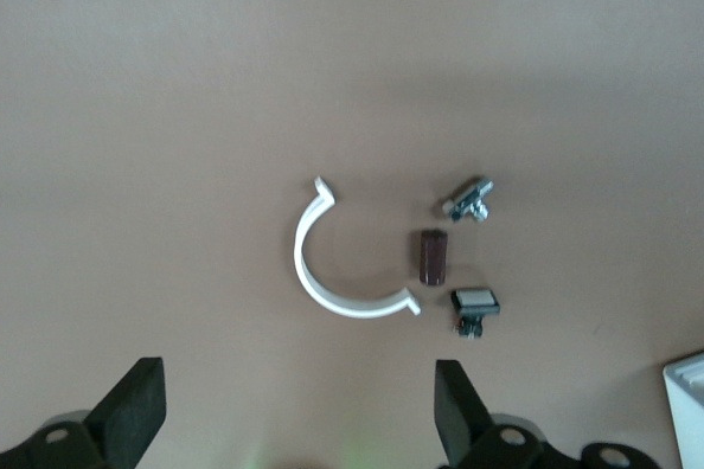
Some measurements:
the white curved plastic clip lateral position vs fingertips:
1.2 in to the right
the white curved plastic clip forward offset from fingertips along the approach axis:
14.8 in
